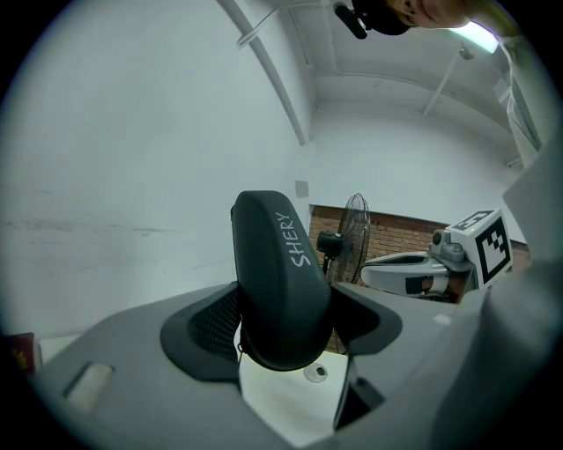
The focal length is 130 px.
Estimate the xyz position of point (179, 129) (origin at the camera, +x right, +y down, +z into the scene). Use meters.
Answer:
(-0.315, -0.295, 0.294)

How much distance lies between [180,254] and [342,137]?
1905mm

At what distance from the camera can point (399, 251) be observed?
4.224ft

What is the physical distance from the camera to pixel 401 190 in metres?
1.166

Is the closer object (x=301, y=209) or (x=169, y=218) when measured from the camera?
(x=169, y=218)

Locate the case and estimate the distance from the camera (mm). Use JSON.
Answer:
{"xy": [278, 280], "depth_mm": 90}

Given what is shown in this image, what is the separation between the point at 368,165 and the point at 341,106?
979 millimetres

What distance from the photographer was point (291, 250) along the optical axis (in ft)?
0.323

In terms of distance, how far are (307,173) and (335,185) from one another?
35.5cm

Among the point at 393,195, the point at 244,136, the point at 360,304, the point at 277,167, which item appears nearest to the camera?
the point at 360,304

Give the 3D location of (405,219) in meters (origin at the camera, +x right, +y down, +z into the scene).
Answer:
(1.508, -0.060, 1.263)

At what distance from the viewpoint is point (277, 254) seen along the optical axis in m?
0.096

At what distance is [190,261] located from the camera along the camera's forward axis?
1.410 feet

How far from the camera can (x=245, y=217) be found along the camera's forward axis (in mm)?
115

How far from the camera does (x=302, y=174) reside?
57.05 inches

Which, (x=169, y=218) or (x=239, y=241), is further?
(x=169, y=218)

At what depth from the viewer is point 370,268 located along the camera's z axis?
141mm

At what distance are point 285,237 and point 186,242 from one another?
1.494 feet
